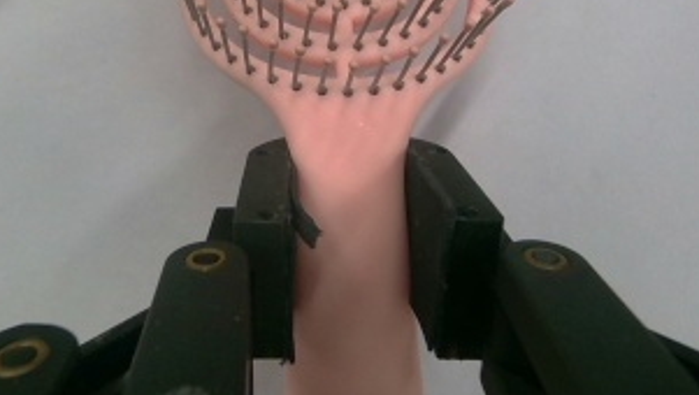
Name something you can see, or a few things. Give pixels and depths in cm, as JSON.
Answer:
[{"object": "pink hairbrush", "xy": [349, 70], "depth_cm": 8.2}]

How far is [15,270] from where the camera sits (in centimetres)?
11.9

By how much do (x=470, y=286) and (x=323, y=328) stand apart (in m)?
0.025

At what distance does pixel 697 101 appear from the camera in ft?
0.490

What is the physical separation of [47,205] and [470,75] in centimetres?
11.8

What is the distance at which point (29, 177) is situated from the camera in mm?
123

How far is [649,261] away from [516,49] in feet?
0.216

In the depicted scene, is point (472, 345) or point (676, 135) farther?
point (676, 135)

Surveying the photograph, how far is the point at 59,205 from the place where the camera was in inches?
4.83

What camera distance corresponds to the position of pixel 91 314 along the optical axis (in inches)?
4.72

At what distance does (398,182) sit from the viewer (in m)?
0.087

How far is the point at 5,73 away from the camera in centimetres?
12.6

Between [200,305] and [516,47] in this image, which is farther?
[516,47]

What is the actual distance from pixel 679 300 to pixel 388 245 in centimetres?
9.7

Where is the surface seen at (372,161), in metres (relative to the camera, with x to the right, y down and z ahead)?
(0.004, -0.006, 0.084)

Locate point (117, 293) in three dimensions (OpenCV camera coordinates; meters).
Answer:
(-0.058, 0.024, 0.121)

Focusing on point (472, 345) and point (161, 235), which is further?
point (161, 235)

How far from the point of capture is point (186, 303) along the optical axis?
0.060 m
